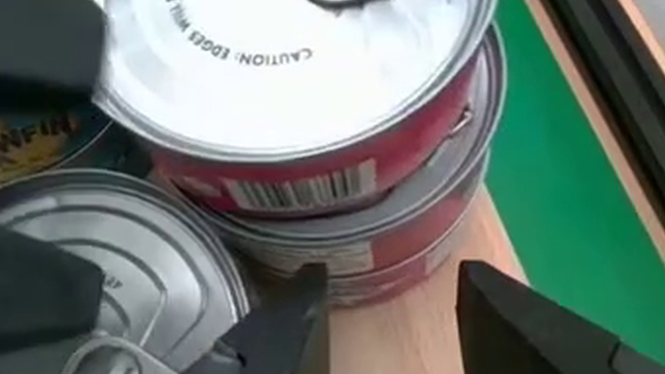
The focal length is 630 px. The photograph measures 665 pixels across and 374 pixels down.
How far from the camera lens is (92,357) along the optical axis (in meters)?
0.135

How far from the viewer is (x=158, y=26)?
0.402 ft

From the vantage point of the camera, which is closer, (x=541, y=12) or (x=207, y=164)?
(x=207, y=164)

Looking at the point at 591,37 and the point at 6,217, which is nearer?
the point at 6,217

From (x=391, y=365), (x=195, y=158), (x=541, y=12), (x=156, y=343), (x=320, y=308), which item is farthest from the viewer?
(x=541, y=12)

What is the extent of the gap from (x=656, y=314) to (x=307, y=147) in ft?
0.525

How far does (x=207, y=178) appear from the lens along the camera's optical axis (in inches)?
4.89

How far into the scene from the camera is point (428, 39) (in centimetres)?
11.9

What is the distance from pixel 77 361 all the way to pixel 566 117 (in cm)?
19.5

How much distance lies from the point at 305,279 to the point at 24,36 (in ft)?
0.180

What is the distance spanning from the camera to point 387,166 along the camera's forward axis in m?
0.128

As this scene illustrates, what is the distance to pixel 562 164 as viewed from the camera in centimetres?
24.0

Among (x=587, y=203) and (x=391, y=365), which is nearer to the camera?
(x=391, y=365)

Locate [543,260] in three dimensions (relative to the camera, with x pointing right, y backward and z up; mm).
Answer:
(74, -224, -26)

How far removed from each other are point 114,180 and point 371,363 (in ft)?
0.300

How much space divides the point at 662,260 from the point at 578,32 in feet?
0.310

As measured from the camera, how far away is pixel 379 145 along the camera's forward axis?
11.8 cm

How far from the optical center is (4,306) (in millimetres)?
105

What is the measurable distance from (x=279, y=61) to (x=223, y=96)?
1.3cm

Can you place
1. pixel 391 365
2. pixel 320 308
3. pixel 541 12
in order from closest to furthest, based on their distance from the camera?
pixel 320 308 < pixel 391 365 < pixel 541 12

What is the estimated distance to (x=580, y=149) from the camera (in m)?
0.242

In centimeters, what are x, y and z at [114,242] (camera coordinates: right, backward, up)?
(-5.0, -14.6, -1.3)

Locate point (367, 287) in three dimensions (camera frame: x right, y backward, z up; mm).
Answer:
(10, -175, -28)
